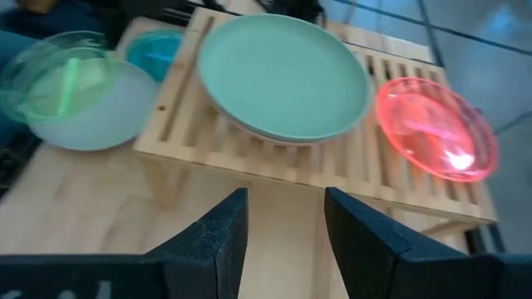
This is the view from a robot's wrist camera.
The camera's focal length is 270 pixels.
Horizontally, relative to the mint-green plate seen at x=283, y=75, is the red plate seen at x=436, y=129 left or right in the picture?
Right
In image coordinates, must the mint-green plate seen at x=283, y=75 move up or down to reach the red plate seen at x=436, y=129?
Down
Hey, if I nudge the gripper 600 mm forward, are the fingertips going to end up short of the red plate seen at x=436, y=129? Yes or no?
No
